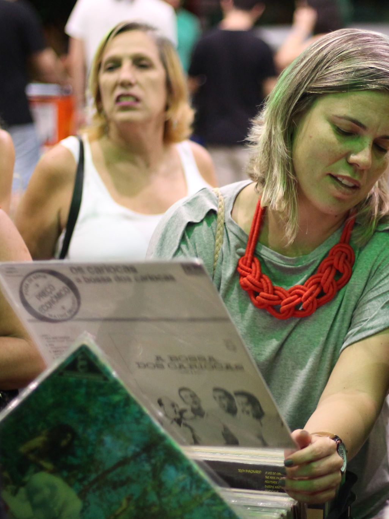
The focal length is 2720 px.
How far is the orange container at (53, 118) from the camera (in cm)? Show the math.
Edge pixels: (35, 82), (52, 145)
Real size ≈ 23.6 cm
Size in the image = √((52 − 35)² + (145 − 82)²) = 65 px
Depth = focal length × real size ÷ size in the image = 2720 × 23.6 ÷ 65 = 987.6 cm
